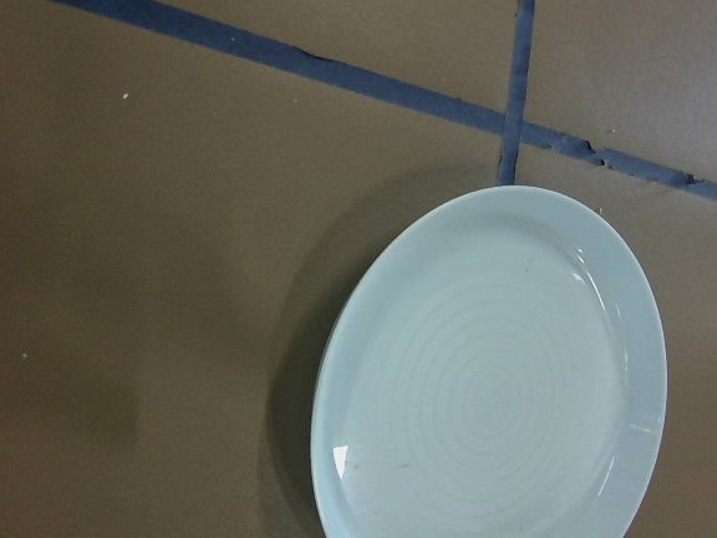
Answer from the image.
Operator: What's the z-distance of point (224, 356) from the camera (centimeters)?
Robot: approximately 20.3 cm
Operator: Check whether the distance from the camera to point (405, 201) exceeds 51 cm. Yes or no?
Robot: no
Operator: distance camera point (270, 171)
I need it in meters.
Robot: approximately 0.208 m
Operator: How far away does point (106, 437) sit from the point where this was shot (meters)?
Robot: approximately 0.187 m
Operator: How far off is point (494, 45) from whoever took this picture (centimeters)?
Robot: approximately 25.1 cm
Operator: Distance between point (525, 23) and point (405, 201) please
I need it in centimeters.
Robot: approximately 10.3 cm
